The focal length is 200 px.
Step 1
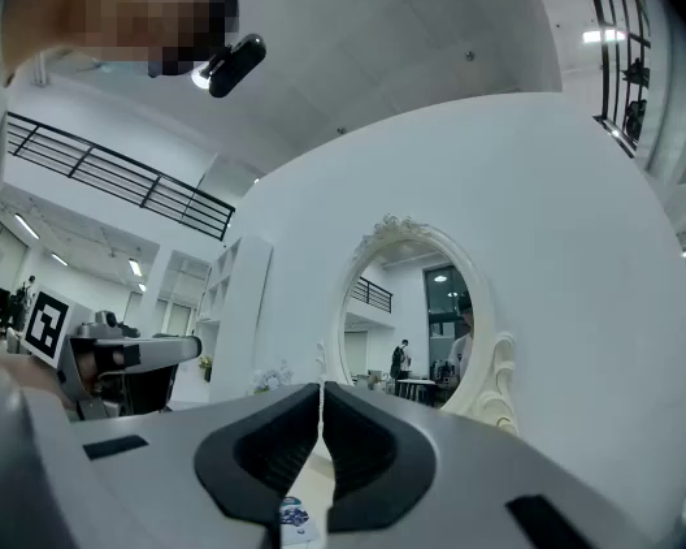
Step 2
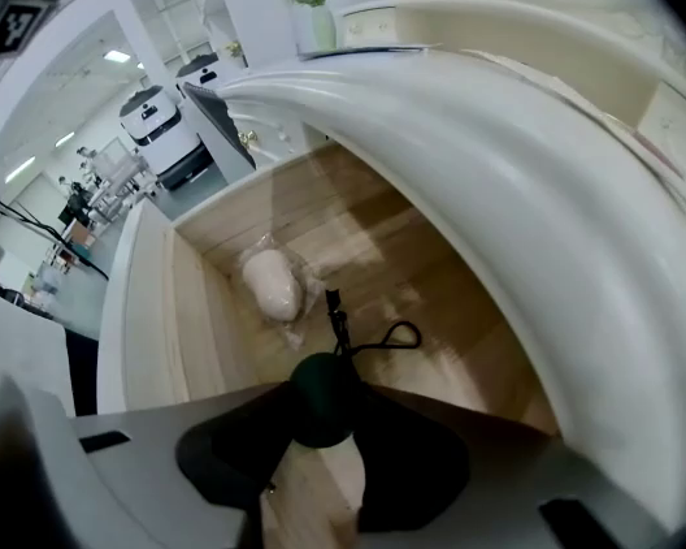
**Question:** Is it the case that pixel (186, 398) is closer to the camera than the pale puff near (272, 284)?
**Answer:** Yes

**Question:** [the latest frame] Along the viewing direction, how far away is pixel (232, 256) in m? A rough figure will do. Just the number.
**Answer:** 0.15

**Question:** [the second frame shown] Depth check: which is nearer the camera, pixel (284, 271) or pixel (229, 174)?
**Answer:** pixel (284, 271)

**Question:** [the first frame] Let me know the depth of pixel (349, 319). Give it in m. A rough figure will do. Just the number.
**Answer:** 0.72

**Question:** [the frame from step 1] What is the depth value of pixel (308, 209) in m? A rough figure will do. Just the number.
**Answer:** 1.18

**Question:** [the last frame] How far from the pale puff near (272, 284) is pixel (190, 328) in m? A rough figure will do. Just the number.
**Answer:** 0.06

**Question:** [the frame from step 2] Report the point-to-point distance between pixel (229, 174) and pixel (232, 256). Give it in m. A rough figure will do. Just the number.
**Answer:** 1.09

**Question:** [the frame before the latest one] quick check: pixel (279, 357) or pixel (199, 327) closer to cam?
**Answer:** pixel (279, 357)

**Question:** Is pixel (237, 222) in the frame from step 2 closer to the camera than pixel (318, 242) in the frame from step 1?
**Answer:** Yes

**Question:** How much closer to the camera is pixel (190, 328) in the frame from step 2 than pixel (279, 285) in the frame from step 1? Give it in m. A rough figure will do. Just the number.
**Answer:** 1.04

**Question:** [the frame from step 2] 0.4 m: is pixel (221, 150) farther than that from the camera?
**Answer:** Yes

